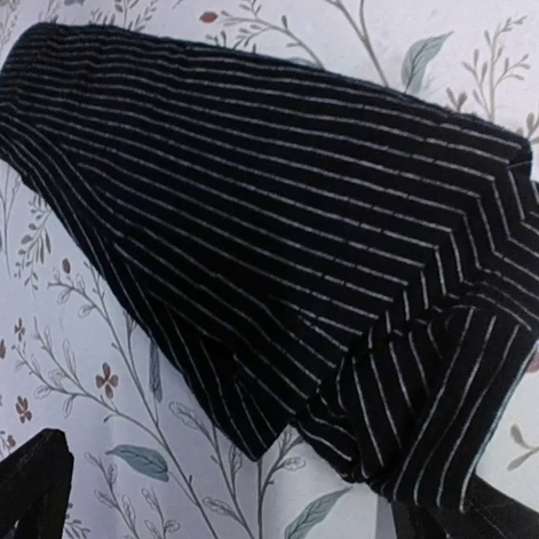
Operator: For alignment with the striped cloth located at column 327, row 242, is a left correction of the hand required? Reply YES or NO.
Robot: NO
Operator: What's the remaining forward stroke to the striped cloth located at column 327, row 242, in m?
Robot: To be level with the striped cloth located at column 327, row 242, the gripper must still advance 0.04 m.
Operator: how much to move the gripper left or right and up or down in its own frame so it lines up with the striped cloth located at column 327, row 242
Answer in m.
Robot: The alignment correction needed for the striped cloth located at column 327, row 242 in the gripper frame is 0.03 m right and 0.05 m up.
